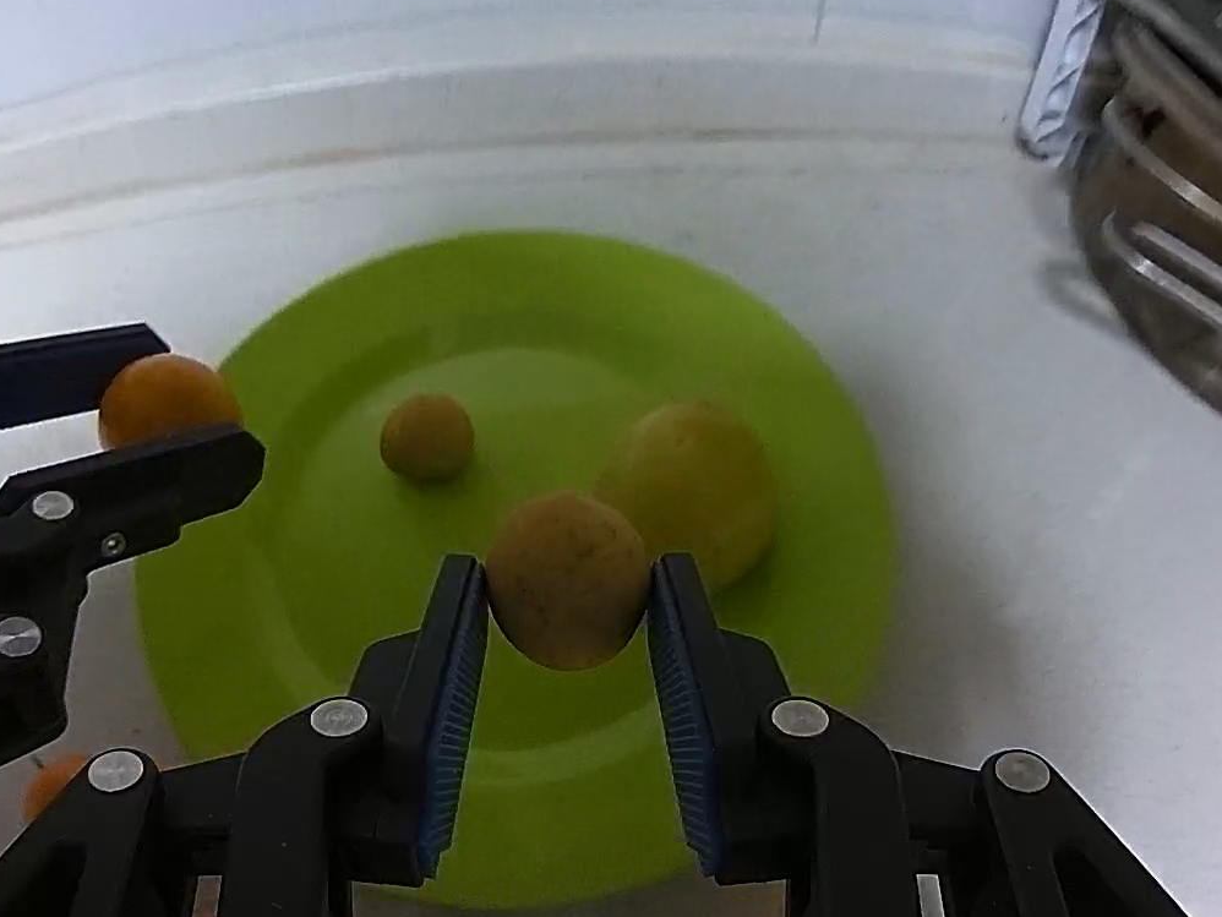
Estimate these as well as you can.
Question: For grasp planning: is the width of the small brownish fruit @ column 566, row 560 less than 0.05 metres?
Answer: Yes

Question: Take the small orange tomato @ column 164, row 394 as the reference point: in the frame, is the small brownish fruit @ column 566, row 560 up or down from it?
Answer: Down

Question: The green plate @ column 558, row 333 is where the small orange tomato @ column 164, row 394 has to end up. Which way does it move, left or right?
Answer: Right

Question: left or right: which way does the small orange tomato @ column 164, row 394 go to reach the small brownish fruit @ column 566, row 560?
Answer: Right

